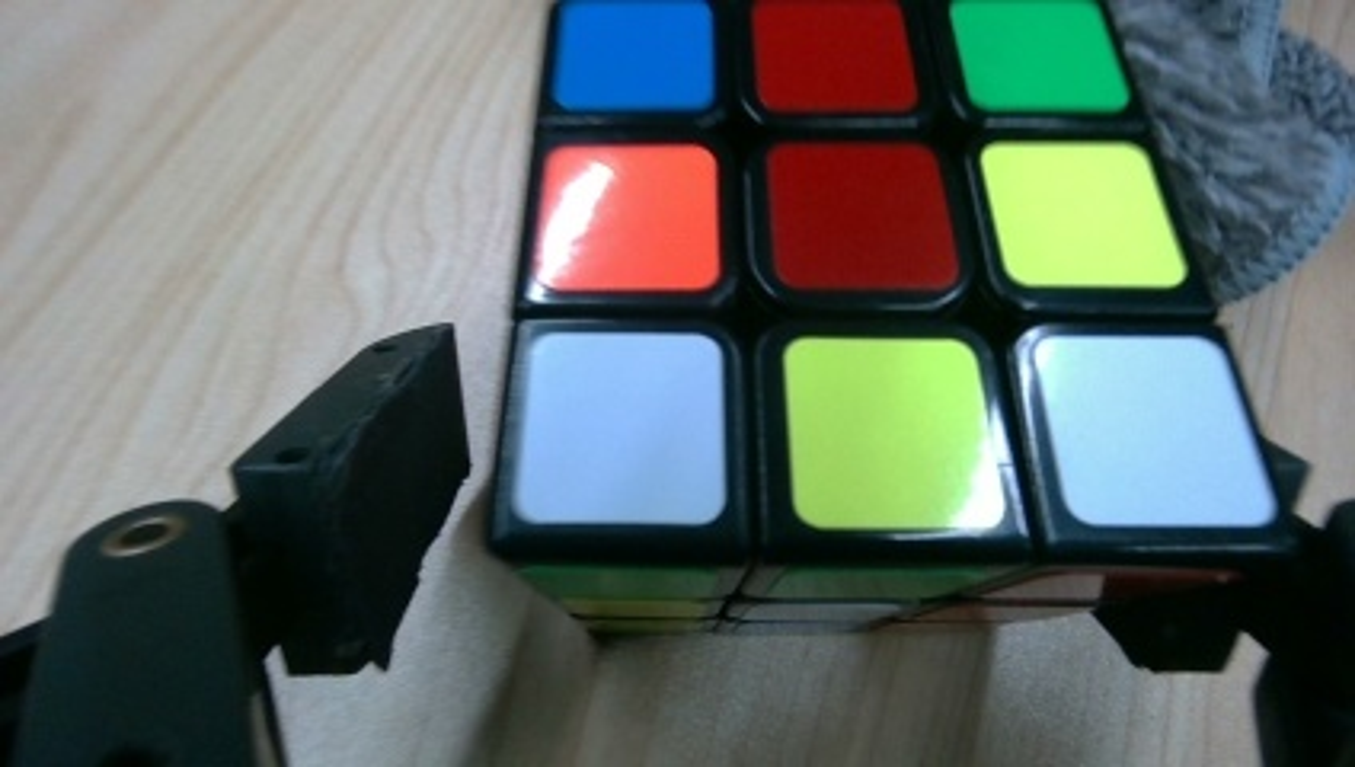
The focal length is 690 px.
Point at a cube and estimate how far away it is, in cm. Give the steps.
Location: (848, 321)
Opposite edges: (516, 316), (1212, 316)
Apparent size = 1212 - 516 = 696 px
True size ~ 6.0 cm
Distance = focal length * true size / apparent size = 690 * 6.0 / 696 = 5.9 cm
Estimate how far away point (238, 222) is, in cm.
12.6
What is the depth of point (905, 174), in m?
0.065
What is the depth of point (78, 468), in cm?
10.6
